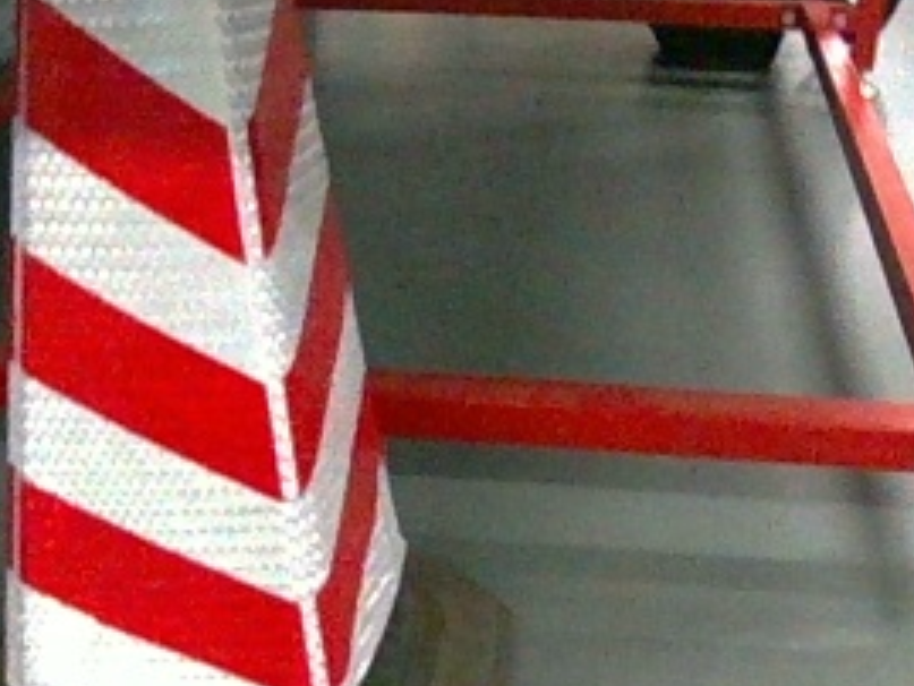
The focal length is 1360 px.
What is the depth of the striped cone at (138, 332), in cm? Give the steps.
Real span ≈ 19.9 cm
Edge pixels: (15, 331), (359, 336)
Span in the image = sqrt((359 - 15)^2 + (336 - 331)^2) = 344 px
Depth = focal length * real span / span in the image = 1360 * 19.9 / 344 = 78.7 cm
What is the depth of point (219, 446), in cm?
71.4
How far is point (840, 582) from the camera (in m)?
1.077
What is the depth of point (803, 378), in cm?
138.7
